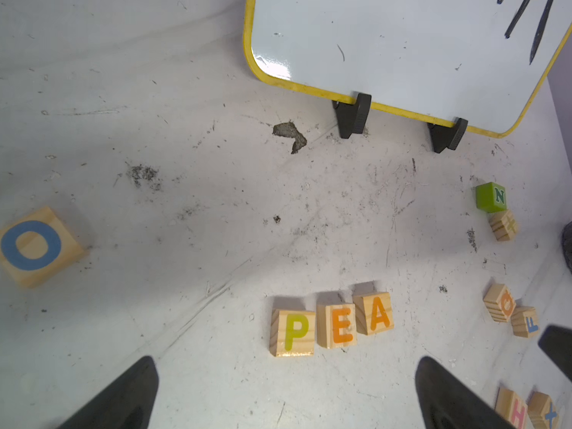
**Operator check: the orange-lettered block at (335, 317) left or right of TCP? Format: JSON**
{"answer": "right"}

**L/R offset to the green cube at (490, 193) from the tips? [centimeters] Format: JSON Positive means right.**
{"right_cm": 25.0}

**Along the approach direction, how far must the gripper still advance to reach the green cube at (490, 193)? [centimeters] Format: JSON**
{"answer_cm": 24.0}

